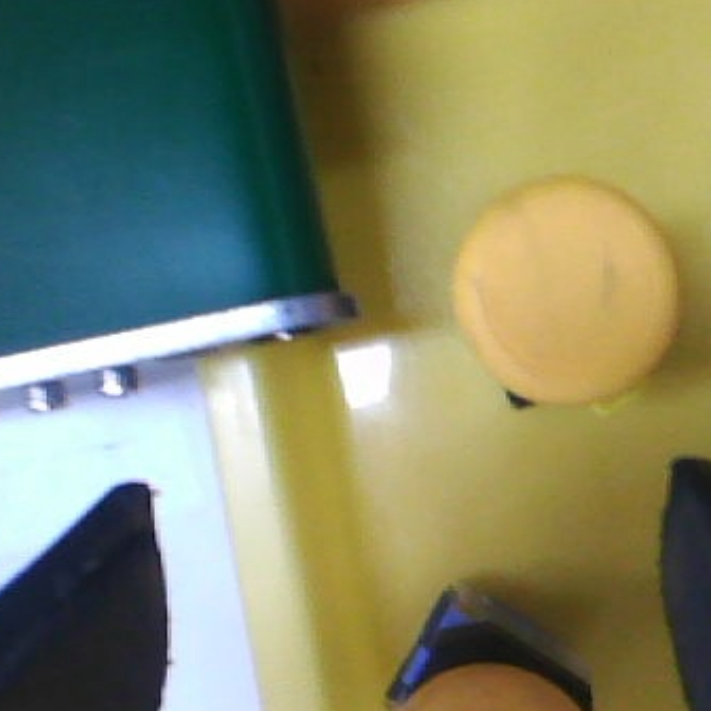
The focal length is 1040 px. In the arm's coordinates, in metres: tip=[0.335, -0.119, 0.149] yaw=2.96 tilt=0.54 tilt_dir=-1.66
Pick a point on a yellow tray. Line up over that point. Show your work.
Yellow tray: at (650, 15)
Going straight down, the gripper lands at: (454, 500)
Offset right in the picture ≈ 0.051 m
Offset up in the picture ≈ 0.115 m
Picture right, in the arm's axes = (cos(yaw), sin(yaw)) = (cos(2.96), sin(2.96)) = (-0.984, 0.181)
Picture up, in the arm's axes = (-sin(yaw), cos(yaw)) = (-0.181, -0.984)
Move = offset right × picture right + offset up × picture up = 0.051 × (-0.984, 0.181) + 0.115 × (-0.181, -0.984) = (-0.071, -0.104) m
Goal = tip + move = (0.335, -0.119) + (-0.071, -0.104) = (0.264, -0.223) m
Length of the move = √((-0.071)² + (-0.104)²) = 0.126 m
Lined up before moving (within 0.02 m)? 0.126 ≥ 0.02, so no
